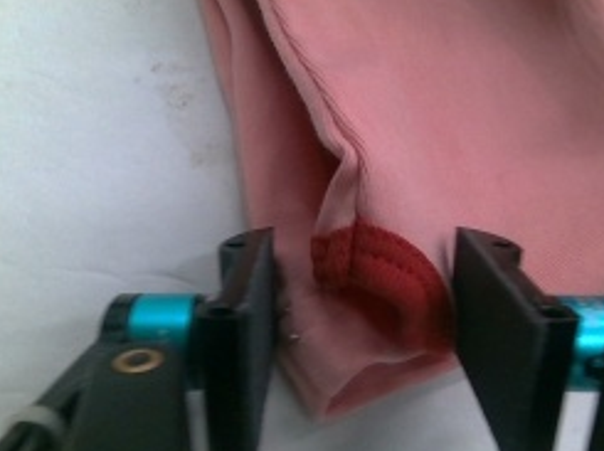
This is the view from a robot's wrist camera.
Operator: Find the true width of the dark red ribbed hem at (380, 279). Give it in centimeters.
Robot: Roughly 1.6 cm.
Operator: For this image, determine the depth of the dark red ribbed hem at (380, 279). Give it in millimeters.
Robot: 96 mm.
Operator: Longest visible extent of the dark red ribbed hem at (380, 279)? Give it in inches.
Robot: It comes to about 1.2 in.
